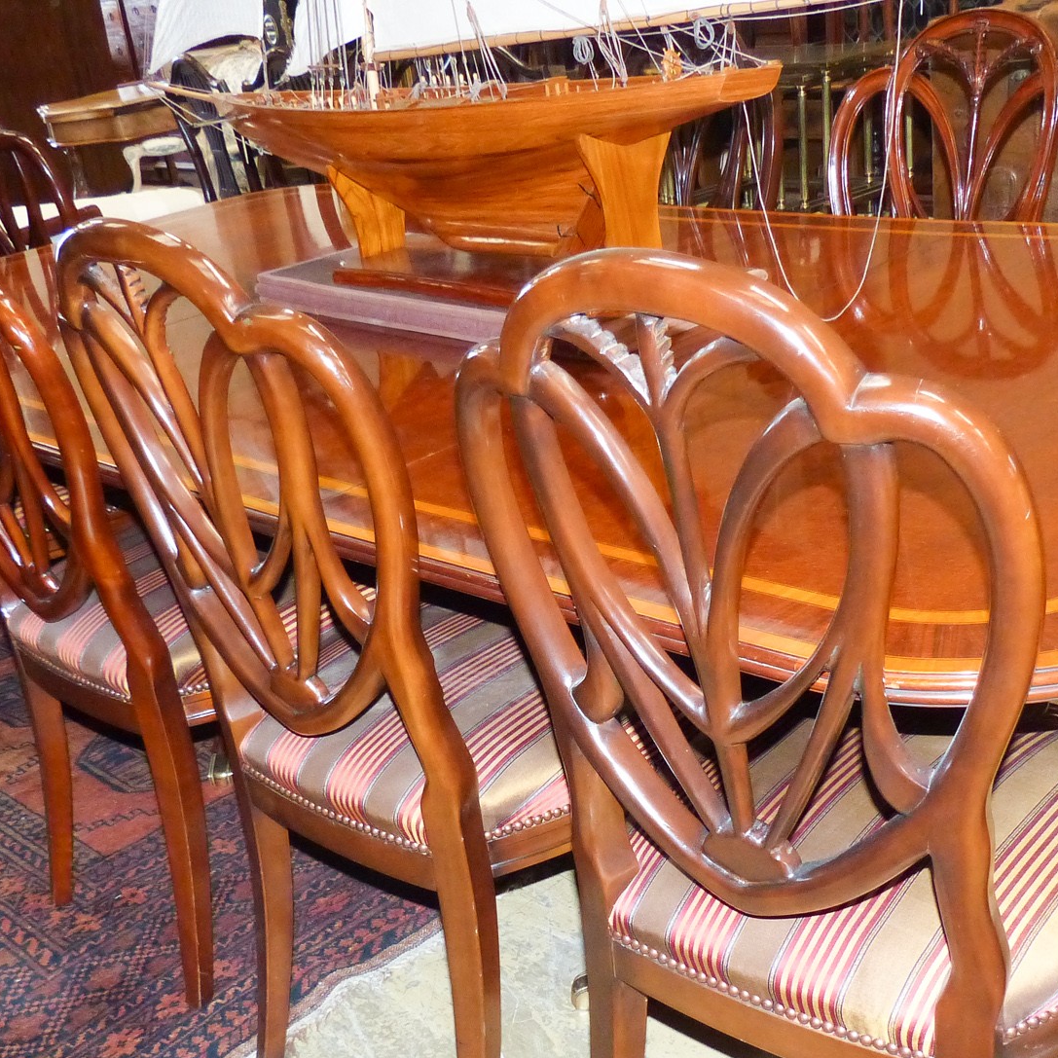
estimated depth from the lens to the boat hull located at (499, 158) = 2.8 m.
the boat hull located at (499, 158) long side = 0.8 m.
